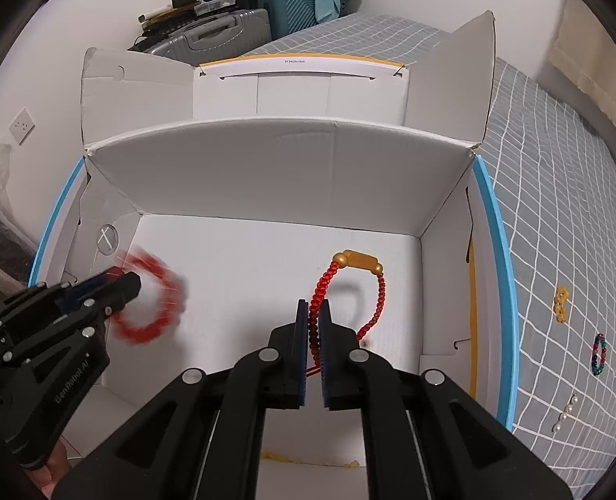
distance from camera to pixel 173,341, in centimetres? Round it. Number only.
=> 19
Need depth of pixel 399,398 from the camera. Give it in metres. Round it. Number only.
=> 0.06
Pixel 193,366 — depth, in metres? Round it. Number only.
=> 0.18
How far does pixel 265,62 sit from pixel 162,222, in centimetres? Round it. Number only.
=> 28
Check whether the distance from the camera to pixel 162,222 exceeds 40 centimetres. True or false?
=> False.
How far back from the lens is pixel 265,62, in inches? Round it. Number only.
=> 11
